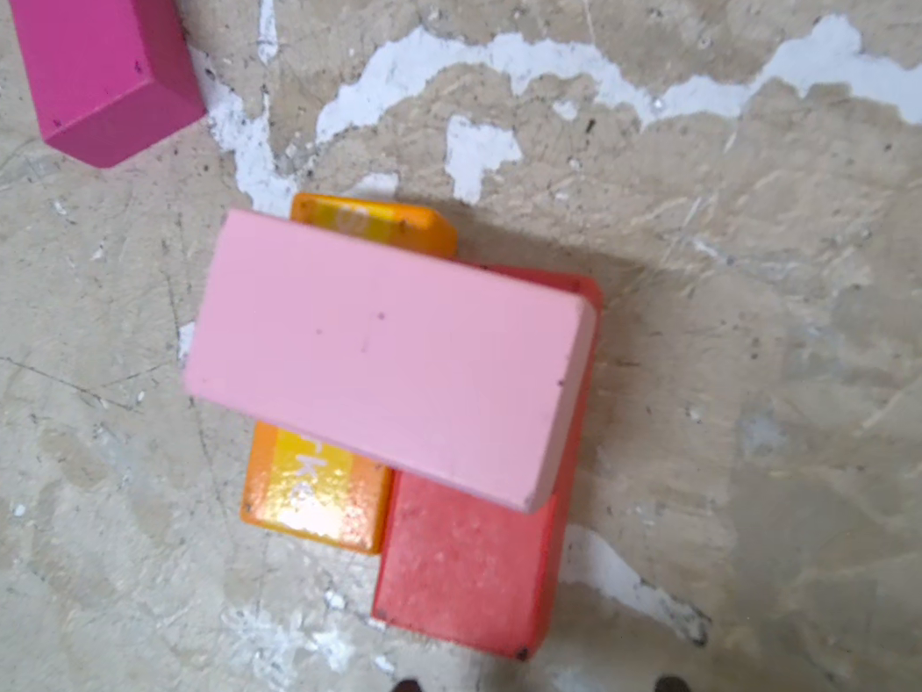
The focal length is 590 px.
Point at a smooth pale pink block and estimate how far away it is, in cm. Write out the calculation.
Pixel: (410, 356)
Edges: (200, 311), (574, 408)
Size in the image = √((574 - 200)² + (408 - 311)²) = 386 px
Physical size ≈ 6.1 cm
Depth = focal length · physical size / size in the image = 590 · 6.1 / 386 = 9.3 cm
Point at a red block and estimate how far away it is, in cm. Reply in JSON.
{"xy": [468, 573], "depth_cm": 9.8}
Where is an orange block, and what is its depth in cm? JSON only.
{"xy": [317, 493], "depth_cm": 10.4}
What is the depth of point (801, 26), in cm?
10.7
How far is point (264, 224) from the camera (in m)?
0.09
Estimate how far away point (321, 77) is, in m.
0.13
